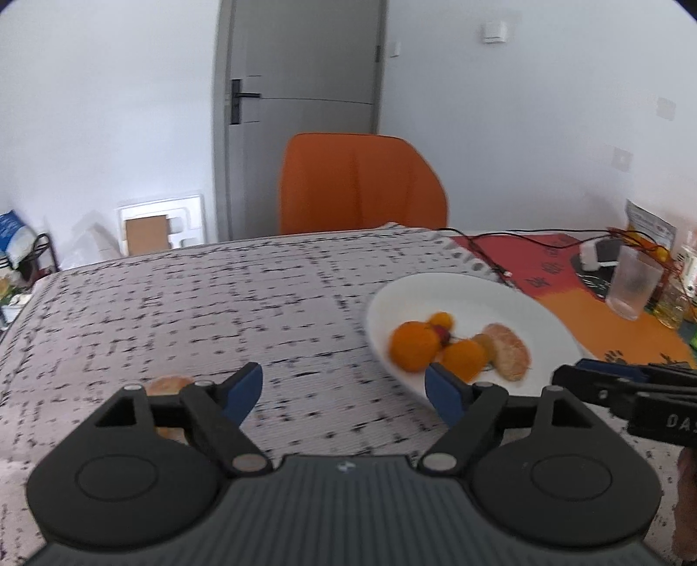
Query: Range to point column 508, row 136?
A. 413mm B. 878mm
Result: B
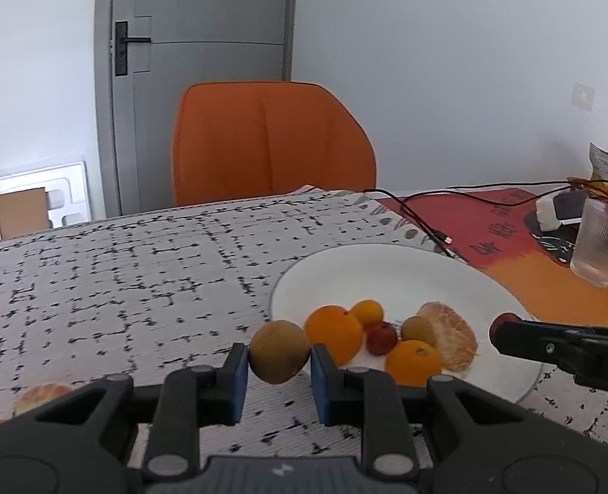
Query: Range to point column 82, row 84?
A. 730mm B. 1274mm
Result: B
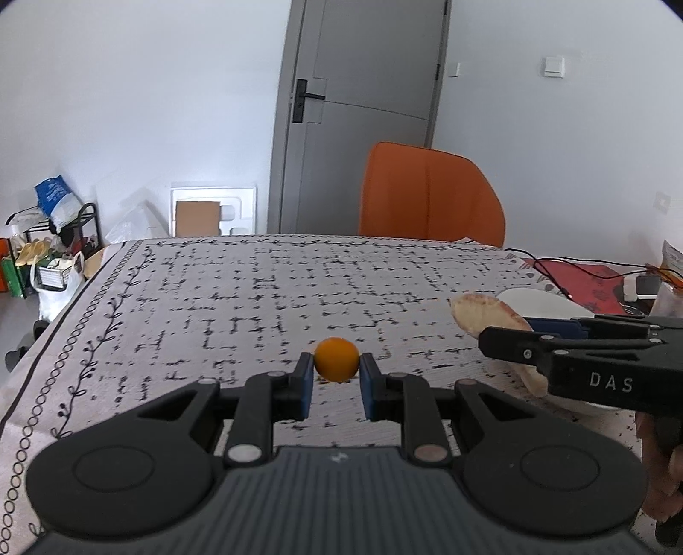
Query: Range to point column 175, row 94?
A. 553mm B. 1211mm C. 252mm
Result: B
